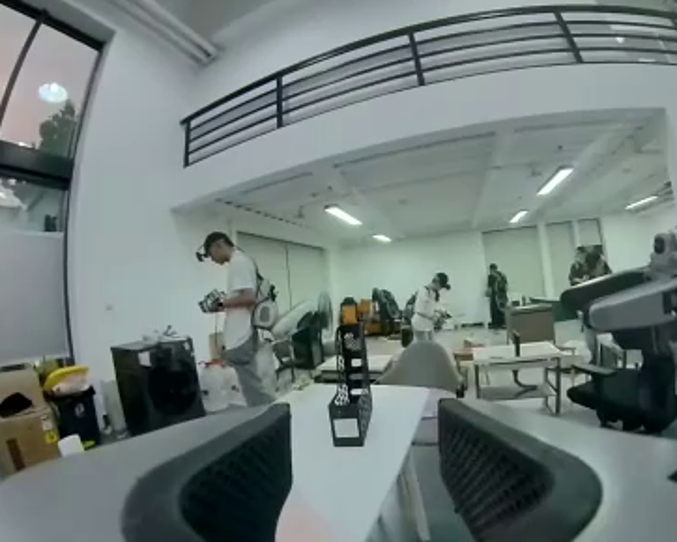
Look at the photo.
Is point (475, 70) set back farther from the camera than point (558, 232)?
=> no
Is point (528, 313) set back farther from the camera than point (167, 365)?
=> yes
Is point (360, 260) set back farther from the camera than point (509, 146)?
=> yes
